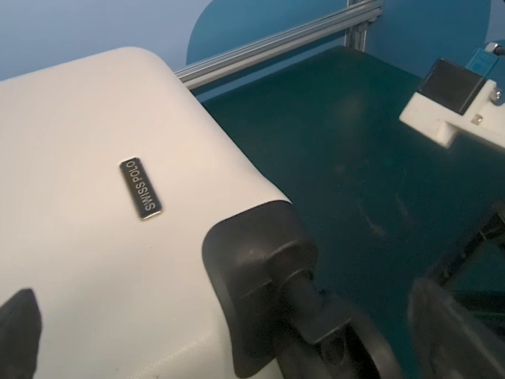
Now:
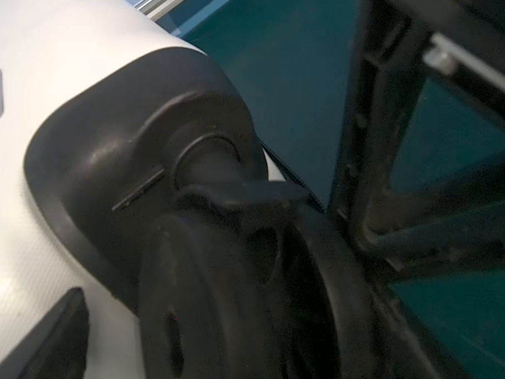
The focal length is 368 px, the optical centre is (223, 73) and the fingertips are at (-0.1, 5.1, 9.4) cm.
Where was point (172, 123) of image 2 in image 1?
[283, 256]
